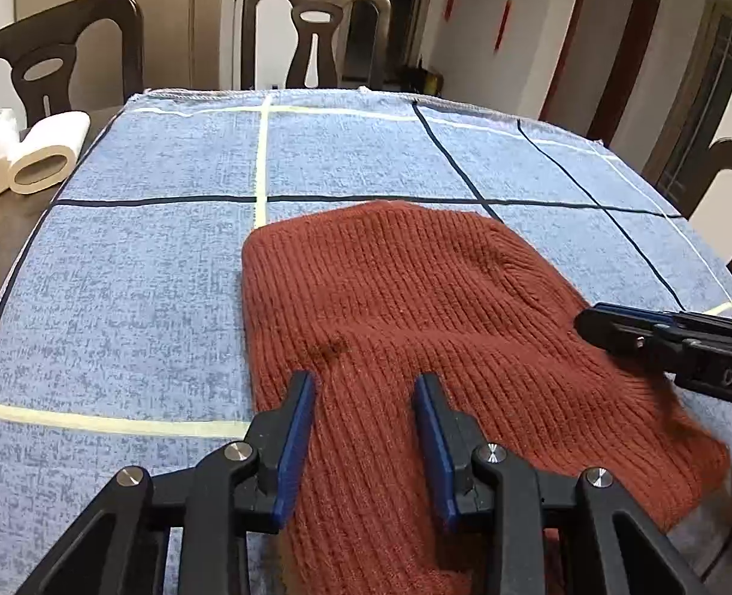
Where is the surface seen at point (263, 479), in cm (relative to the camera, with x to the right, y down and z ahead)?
(-2.3, 4.1, 7.3)

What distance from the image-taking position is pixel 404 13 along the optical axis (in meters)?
2.787

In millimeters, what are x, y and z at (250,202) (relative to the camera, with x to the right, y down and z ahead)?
(-76, -62, 228)

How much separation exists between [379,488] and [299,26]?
3.356ft

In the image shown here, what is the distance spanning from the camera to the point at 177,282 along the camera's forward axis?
0.172 m

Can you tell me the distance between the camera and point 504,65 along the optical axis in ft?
6.558

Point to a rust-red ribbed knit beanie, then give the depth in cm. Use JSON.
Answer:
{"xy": [427, 331], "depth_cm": 14.7}

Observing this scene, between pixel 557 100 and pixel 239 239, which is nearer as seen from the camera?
pixel 239 239

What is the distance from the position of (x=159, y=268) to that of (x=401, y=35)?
3.766 meters

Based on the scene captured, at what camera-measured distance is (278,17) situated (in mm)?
1295

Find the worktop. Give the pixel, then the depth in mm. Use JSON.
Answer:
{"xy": [138, 293], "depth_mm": 162}

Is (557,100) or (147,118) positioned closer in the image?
(147,118)

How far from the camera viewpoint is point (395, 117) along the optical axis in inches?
14.11

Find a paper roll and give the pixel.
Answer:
(49,153)

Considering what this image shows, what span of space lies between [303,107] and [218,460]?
0.355m

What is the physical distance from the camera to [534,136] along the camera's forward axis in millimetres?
433

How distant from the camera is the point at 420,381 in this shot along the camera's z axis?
0.115m

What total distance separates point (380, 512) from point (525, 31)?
8.493 ft

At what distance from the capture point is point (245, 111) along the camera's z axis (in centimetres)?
32.1

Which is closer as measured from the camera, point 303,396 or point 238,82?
point 303,396
